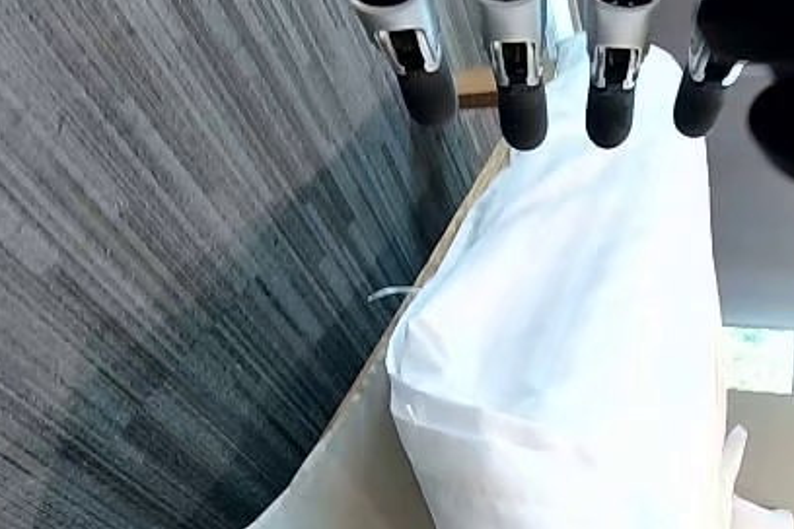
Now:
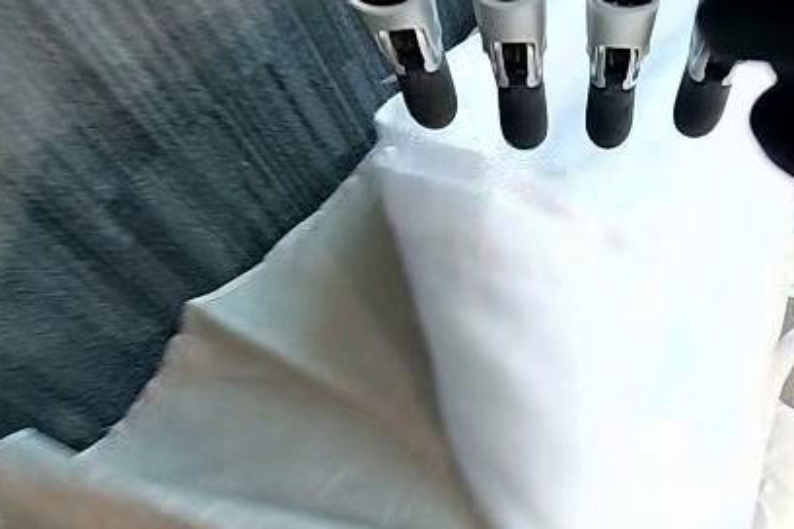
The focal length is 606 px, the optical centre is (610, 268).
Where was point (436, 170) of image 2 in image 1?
[447, 424]
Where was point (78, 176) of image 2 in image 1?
[102, 410]
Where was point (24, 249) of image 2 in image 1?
[56, 486]
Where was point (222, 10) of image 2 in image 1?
[220, 243]
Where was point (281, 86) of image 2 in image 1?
[267, 293]
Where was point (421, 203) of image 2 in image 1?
[438, 451]
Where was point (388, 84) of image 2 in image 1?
[357, 268]
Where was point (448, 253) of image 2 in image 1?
[463, 491]
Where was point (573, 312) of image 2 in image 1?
[561, 525]
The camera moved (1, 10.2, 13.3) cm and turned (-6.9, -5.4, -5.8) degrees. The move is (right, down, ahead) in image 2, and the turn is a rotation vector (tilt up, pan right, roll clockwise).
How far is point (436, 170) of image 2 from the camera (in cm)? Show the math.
In image 1: (447, 424)
Lens distortion: small
With the camera's turn undone = (447, 424) rotated by (6.9, 5.4, 5.8) degrees = (499, 332)
Parallax in y = 332 - 170 = 162 px
Pixels from centre = 332 - 268 = 64 px
Depth = (focal length * move down - pixels from centre * move ahead) / parallax = (606 * 10.2 - 64 * 13.3) / 162 = (6181.2 - 851.2) / 162 = 5330 / 162 = 32.9 cm
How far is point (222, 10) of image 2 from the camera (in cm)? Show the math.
In image 1: (220, 243)
Lens distortion: small
With the camera's turn undone = (220, 243) rotated by (6.9, 5.4, 5.8) degrees = (299, 137)
Parallax in y = 137 - 10 = 127 px
Pixels from centre = 137 - 268 = -131 px
Depth = (focal length * move down - pixels from centre * move ahead) / parallax = (606 * 10.2 - (-131) * 13.3) / 127 = (6181.2 - (-1742.3)) / 127 = 7923.5 / 127 = 62.4 cm
